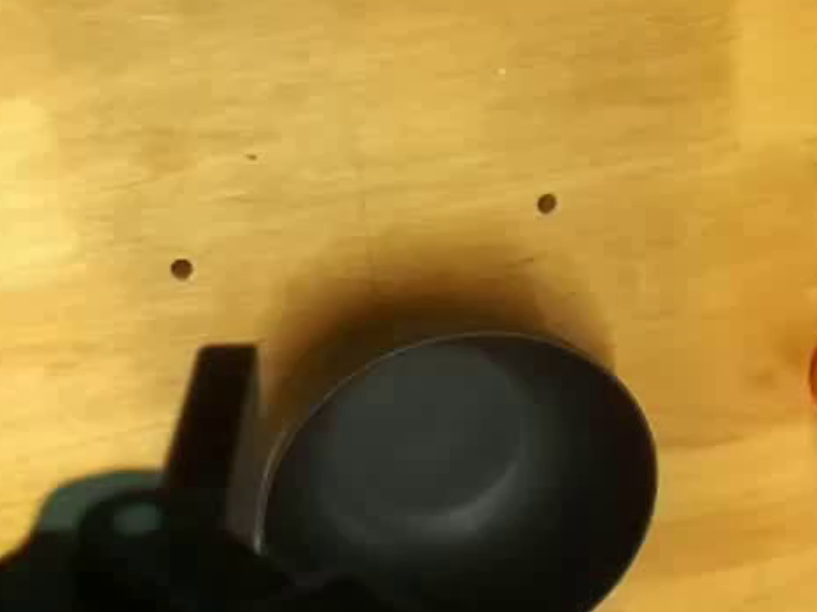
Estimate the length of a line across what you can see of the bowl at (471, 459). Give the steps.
Real span ≈ 16.0 cm
Opposite edges: (320, 404), (636, 555)
Span in pixels = √((636 − 320)² + (555 − 404)²) = 350 px
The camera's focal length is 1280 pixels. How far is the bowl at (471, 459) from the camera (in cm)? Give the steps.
Distance = focal length × real span ÷ span in pixels = 1280 × 16.0 ÷ 350 = 58.5 cm
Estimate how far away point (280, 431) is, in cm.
57.7
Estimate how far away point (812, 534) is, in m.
0.66
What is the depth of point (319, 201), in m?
0.54
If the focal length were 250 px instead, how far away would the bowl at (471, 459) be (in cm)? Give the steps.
Distance = focal length × real span ÷ span in pixels = 250 × 16.0 ÷ 350 = 11.4 cm
